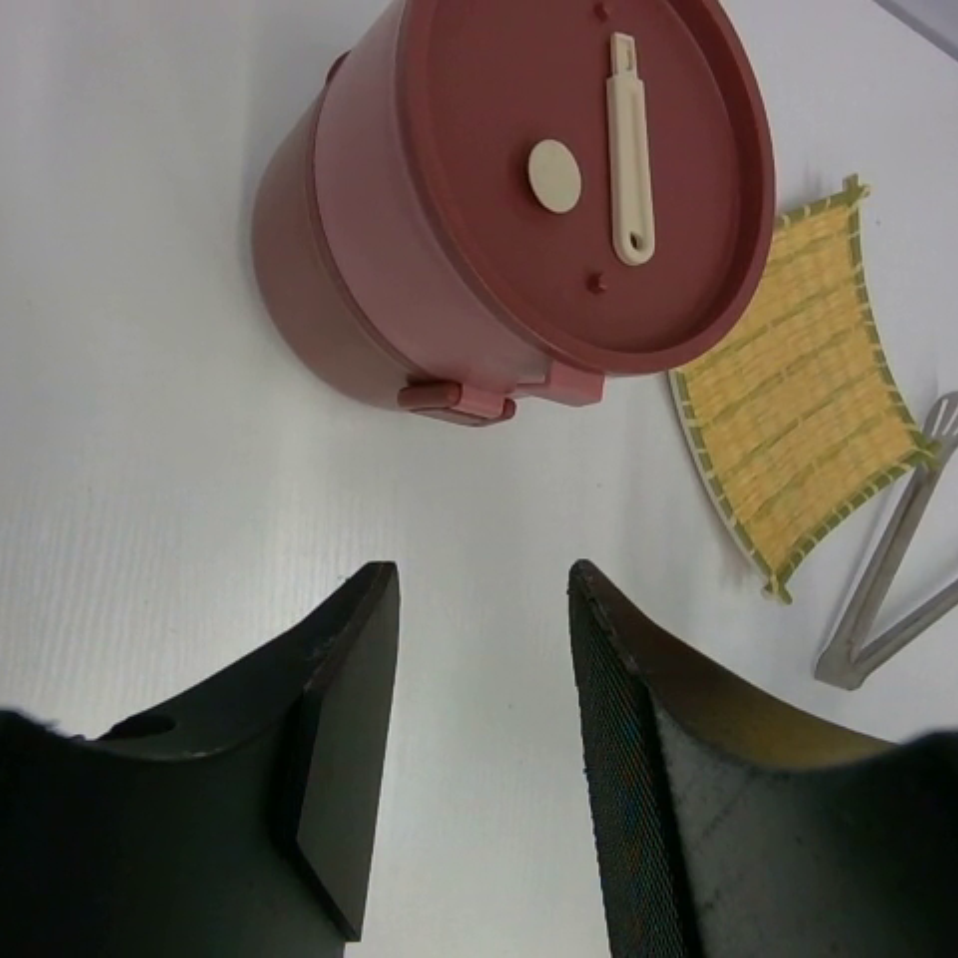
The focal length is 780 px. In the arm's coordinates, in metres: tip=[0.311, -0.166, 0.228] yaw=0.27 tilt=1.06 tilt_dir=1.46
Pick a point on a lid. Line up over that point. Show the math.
Lid: pixel (509, 80)
Spot straight below the gripper: (209, 559)
Error right in the image: about 0.043 m
Error up in the image: about 0.140 m
Image right, in the arm's axes = (cos(yaw), sin(yaw)) = (cos(0.27), sin(0.27)) = (0.964, 0.267)
Image up, in the arm's axes = (-sin(yaw), cos(yaw)) = (-0.267, 0.964)
Move = error right * image right + error up * image up = 0.043 * (0.964, 0.267) + 0.140 * (-0.267, 0.964) = (0.004, 0.146) m
Target = tip + move = (0.311, -0.166) + (0.004, 0.146) = (0.315, -0.020) m
Length of the move = sqrt(0.004^2 + 0.146^2) = 0.146 m
Lined up before the move (within 0.02 m)? 0.146 >= 0.02, so no
